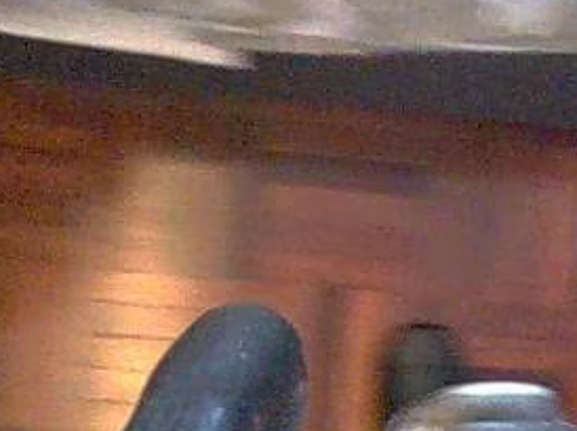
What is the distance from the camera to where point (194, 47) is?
18.34 inches

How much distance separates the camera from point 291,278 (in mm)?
664

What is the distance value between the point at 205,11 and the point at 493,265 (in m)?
0.343

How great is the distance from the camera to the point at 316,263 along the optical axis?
2.179 ft

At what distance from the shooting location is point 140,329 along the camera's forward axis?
2.196ft

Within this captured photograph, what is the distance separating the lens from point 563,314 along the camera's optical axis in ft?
2.151

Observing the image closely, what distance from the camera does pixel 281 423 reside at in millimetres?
85

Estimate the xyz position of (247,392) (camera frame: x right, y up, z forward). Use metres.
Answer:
(-0.004, -0.016, 0.078)

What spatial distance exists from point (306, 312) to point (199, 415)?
0.596 meters

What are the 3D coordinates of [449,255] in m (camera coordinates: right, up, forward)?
(0.128, -0.032, 0.663)

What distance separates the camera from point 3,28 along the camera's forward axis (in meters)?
0.452

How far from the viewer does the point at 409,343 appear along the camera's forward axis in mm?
648
